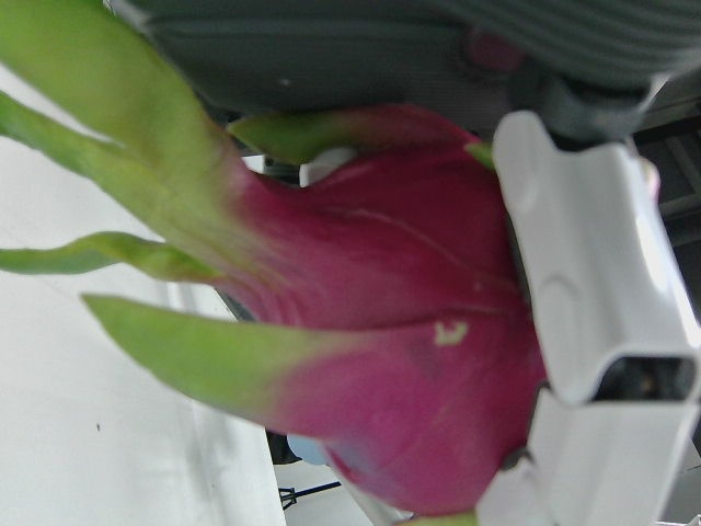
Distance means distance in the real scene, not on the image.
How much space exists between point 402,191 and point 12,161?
53.9 cm

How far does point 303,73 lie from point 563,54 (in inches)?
1.63

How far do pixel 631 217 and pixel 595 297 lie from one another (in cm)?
1.3

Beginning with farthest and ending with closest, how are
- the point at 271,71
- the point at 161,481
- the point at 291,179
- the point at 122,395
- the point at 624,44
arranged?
the point at 161,481, the point at 122,395, the point at 291,179, the point at 271,71, the point at 624,44

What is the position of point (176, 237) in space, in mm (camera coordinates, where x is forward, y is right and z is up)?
(96, -33, 4)

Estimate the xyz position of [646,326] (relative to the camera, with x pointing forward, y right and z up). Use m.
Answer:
(0.069, 0.040, -0.009)

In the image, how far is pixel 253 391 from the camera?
9.6 centimetres

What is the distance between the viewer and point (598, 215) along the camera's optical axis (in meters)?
0.073

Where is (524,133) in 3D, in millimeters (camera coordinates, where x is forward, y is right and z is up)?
(79, 27, 20)

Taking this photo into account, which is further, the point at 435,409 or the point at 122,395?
the point at 122,395

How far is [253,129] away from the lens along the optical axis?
3.99 inches

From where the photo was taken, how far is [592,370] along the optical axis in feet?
0.233

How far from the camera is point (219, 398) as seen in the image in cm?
9.7

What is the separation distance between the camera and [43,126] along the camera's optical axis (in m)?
0.105

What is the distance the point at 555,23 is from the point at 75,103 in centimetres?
7.6

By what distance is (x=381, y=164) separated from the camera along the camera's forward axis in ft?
0.318

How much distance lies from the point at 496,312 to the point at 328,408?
3.7cm

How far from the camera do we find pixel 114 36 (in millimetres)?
83

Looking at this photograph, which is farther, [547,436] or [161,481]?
[161,481]

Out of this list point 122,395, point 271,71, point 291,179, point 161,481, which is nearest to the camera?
point 271,71

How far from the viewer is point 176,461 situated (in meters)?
0.711

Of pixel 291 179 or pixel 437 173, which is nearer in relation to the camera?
pixel 437 173

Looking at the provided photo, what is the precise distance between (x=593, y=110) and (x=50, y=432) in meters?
0.504
